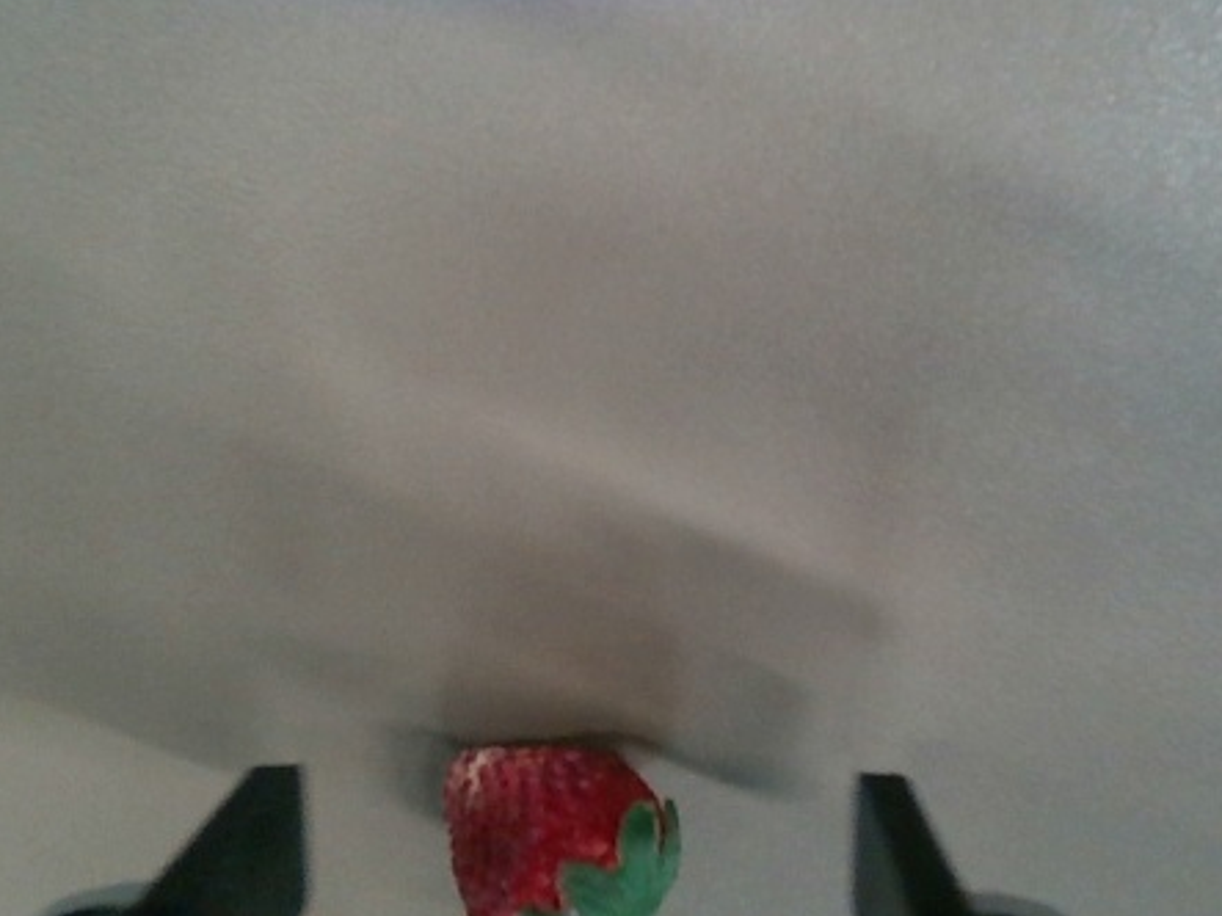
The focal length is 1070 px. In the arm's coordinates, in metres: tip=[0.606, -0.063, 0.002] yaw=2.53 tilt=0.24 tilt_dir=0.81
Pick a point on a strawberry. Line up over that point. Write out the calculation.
Strawberry: pixel (561, 840)
Spot straight below the gripper: (587, 806)
Error right in the picture ≈ -0.002 m
Error up in the picture ≈ 0.011 m, after correcting for the viewing angle (in raw pixels, the point is below the landing spot)
Picture right, in the arm's axes = (cos(yaw), sin(yaw)) = (cos(2.53), sin(2.53)) = (-0.819, 0.574)
Picture up, in the arm's axes = (-sin(yaw), cos(yaw)) = (-0.574, -0.819)
Move = error right × picture right + error up × picture up = -0.002 × (-0.819, 0.574) + 0.011 × (-0.574, -0.819) = (-0.005, -0.010) m
Goal = tip + move = (0.606, -0.063) + (-0.005, -0.010) = (0.601, -0.073) m
Length of the move = √((-0.005)² + (-0.010)²) = 0.011 m
Lined up already (within 0.02 m)? 0.011 < 0.02, so yes
